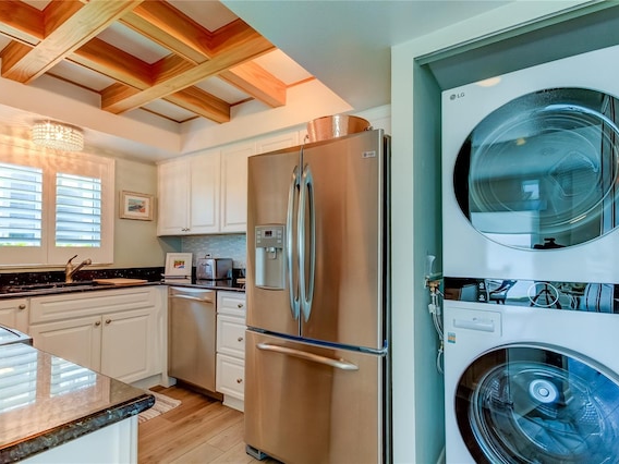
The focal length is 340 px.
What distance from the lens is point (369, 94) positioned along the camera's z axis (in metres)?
2.16

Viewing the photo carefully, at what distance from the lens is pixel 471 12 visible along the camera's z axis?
1403 mm

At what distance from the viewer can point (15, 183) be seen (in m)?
2.66

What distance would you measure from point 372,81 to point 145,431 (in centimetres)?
263

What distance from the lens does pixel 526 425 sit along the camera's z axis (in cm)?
122

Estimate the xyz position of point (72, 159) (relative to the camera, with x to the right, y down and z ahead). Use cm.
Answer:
(-211, -64, 300)

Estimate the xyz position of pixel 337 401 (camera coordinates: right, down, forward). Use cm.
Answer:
(13, 80, 161)

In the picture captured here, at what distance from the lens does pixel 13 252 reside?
8.65ft

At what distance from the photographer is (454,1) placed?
4.41ft

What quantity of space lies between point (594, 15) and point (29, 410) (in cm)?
223

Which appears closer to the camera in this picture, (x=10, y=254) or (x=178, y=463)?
(x=178, y=463)

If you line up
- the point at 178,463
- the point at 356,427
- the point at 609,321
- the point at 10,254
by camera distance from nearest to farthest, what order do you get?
the point at 609,321 → the point at 356,427 → the point at 178,463 → the point at 10,254

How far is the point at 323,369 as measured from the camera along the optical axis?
166 cm

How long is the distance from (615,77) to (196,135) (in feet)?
10.0

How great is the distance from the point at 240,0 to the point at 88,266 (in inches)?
108

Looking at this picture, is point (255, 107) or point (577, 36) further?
point (255, 107)

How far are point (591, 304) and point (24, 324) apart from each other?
301cm

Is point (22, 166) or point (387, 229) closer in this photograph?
point (387, 229)

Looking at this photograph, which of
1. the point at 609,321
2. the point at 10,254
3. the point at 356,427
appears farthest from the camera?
the point at 10,254

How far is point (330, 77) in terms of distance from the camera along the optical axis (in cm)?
194

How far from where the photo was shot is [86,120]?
106 inches

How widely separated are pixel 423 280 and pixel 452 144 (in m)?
0.64

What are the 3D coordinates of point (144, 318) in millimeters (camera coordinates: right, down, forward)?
(-1397, 733, 2864)
